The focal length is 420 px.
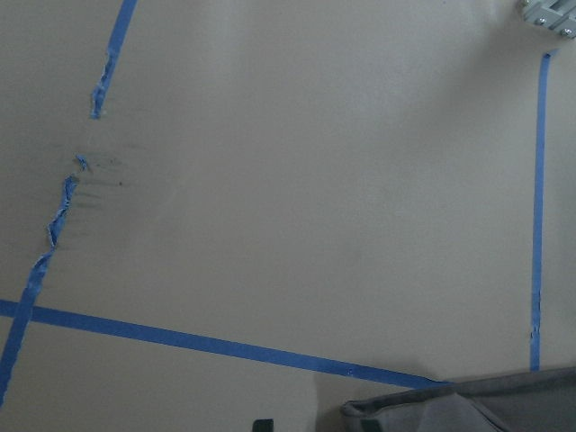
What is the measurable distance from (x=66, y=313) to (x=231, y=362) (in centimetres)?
11.8

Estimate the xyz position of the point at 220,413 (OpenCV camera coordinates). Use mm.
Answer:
(-48, 137, 294)

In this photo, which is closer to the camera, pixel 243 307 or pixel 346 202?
pixel 243 307

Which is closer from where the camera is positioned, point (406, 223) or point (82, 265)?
point (82, 265)

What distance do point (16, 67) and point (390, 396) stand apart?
1.232ft

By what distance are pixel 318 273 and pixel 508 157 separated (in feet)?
0.73

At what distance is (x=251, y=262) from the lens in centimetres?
32.1

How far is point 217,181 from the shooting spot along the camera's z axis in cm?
32.7

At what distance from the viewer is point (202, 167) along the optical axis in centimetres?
32.7

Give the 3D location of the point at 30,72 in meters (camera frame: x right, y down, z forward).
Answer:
(-0.192, -0.108, 0.309)

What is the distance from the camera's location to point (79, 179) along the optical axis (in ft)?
0.99

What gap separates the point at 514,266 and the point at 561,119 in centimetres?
17.1

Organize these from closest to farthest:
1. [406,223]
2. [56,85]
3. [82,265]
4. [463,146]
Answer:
[82,265] < [56,85] < [406,223] < [463,146]

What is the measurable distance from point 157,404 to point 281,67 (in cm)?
28.0

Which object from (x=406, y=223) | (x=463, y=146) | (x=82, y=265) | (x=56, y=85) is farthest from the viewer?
(x=463, y=146)

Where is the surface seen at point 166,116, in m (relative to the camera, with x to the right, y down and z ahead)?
(-0.096, -0.080, 0.327)

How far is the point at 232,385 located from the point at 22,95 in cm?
26.0

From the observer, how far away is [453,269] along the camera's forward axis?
362 millimetres

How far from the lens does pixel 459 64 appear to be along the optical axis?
40.9 centimetres

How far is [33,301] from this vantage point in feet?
0.92

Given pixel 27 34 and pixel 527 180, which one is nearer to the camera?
pixel 27 34

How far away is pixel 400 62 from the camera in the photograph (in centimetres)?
39.2

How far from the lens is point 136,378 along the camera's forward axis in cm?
28.5
